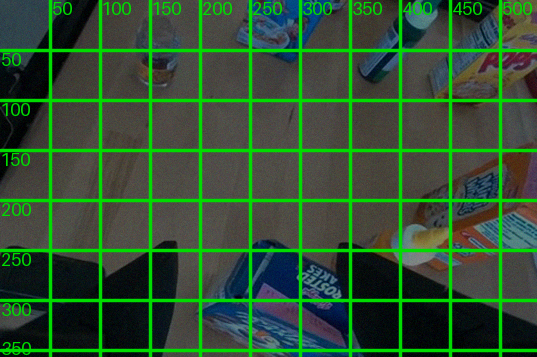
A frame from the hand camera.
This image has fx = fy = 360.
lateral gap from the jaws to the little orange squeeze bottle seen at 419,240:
right 4.7 in
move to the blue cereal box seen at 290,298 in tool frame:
right 0.9 in, down 2.3 in and forward 2.3 in
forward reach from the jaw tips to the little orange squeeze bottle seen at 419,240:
4.8 in
